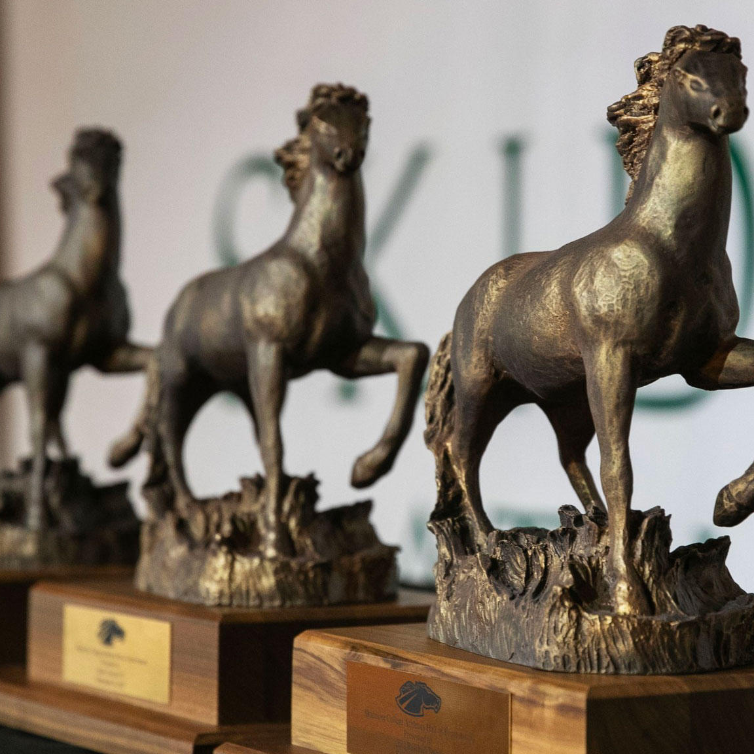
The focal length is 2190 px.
Which of the rocky sculpted base at (573, 609) and the blurred trophy in background at (260, 366) is the camera farther from? Answer: the blurred trophy in background
The blurred trophy in background at (260, 366) — how long is it? Round it. Answer: about 0.22 m
Give me the range from the camera to the horse sculpture trophy at (593, 385). Round it. Answer: about 0.74 m
